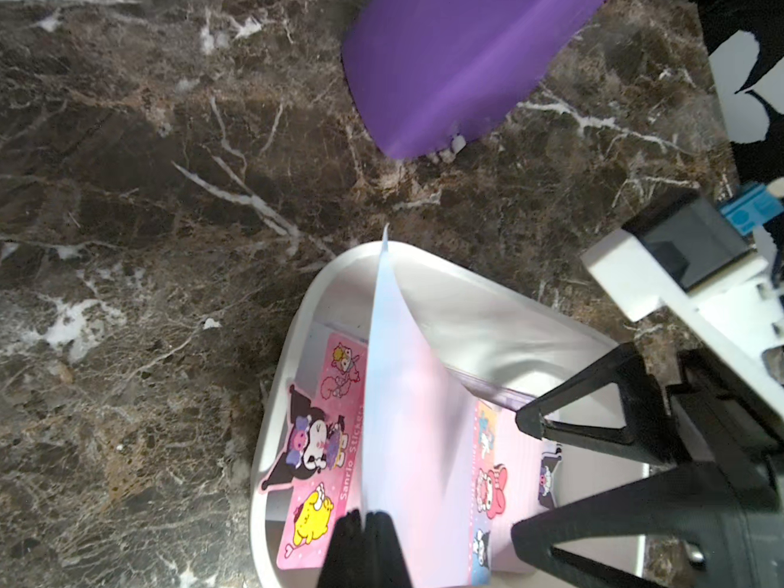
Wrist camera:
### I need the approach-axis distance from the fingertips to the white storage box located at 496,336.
17 centimeters.

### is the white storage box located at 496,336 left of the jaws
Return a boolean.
False

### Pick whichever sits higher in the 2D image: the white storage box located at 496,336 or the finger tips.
The white storage box located at 496,336.

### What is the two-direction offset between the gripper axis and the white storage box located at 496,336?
10 centimeters right, 5 centimeters down.

